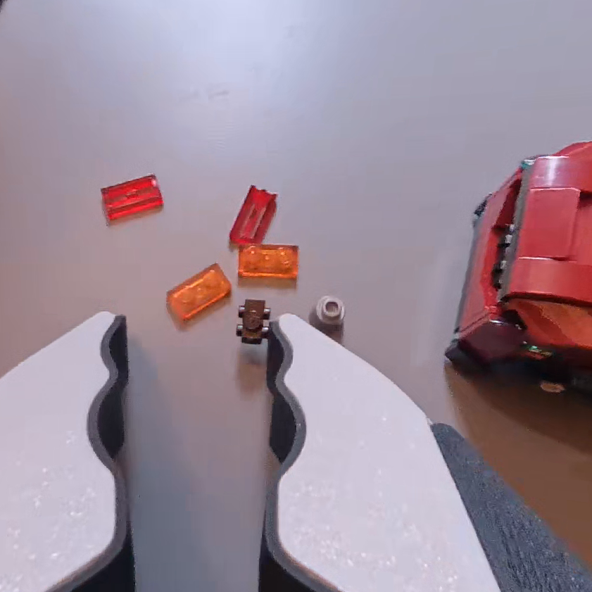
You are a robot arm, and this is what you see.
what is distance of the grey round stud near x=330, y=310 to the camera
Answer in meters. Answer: 0.153
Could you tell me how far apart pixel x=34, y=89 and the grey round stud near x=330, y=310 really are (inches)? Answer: 4.3
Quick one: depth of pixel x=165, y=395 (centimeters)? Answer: 14.1
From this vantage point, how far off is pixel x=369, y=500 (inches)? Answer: 3.1
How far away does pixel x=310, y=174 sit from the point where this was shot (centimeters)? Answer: 16.9
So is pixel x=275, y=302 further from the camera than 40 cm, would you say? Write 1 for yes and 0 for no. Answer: 0
